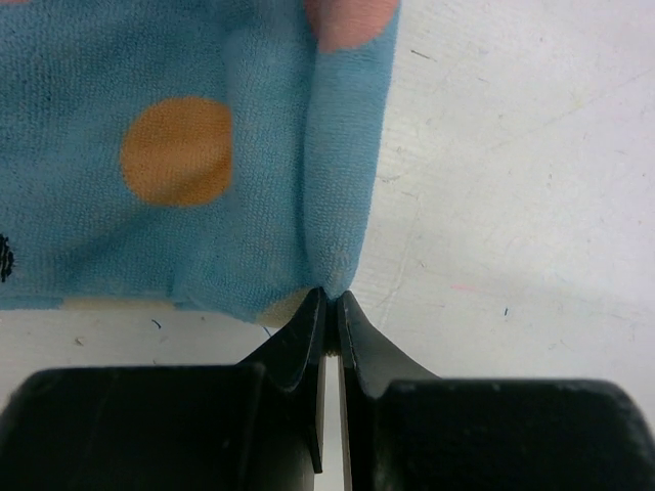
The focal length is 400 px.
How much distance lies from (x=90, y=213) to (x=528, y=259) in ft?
0.696

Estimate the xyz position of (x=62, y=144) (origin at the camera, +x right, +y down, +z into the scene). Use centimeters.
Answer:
(-10.0, -3.9, 14.6)

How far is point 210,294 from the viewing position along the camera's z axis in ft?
0.527

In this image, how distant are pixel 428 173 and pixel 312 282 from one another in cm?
8.5

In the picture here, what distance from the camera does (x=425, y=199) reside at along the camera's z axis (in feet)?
0.649

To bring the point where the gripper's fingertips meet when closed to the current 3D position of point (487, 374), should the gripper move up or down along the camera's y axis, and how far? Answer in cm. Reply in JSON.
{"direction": "down", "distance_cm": 5.3}

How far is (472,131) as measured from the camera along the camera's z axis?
7.77 inches

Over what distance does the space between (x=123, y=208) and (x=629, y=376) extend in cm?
31.4

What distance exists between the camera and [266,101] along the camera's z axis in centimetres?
15.0

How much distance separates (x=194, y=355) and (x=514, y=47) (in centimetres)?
21.1

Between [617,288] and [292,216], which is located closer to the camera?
[292,216]

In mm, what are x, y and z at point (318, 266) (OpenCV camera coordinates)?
(-6, 5, 147)

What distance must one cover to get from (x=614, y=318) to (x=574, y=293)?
0.040 metres

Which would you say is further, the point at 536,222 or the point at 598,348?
the point at 598,348

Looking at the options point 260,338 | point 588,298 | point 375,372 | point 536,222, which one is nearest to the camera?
point 375,372

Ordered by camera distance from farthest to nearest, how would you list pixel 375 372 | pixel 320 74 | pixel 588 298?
1. pixel 588 298
2. pixel 320 74
3. pixel 375 372

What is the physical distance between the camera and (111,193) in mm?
149

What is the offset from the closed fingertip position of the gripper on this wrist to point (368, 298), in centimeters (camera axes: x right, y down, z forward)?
(1.8, 0.5, 5.1)

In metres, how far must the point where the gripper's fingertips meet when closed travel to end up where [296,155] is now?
0.056

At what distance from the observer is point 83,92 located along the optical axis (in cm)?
14.5

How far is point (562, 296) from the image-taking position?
23.4 centimetres

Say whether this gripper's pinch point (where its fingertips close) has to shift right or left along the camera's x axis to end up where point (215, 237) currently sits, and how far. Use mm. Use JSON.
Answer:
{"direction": "left", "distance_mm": 47}

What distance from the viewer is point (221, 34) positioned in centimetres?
15.2

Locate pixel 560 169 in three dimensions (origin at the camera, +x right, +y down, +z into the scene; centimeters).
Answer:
(12.1, -4.5, 21.6)

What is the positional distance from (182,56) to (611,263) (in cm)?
25.4

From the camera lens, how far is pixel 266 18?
5.83 inches

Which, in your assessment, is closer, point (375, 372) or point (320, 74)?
point (375, 372)
